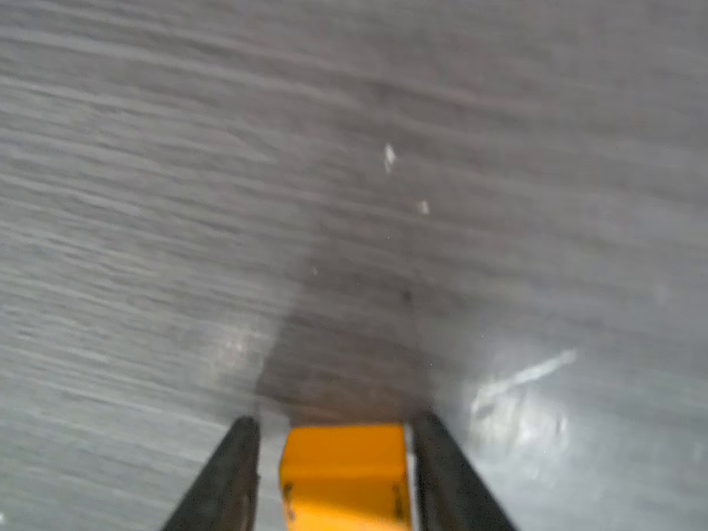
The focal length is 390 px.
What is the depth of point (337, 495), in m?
0.08
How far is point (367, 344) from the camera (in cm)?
9.2
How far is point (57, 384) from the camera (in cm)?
10.4
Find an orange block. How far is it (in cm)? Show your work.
Location: (344, 467)
Opposite edges: (284, 509), (409, 501)
Size in the image = √((409 - 284)² + (509 - 501)²) = 125 px
Real size ≈ 2.7 cm
Distance = focal length · real size / size in the image = 390 · 2.7 / 125 = 8.4 cm
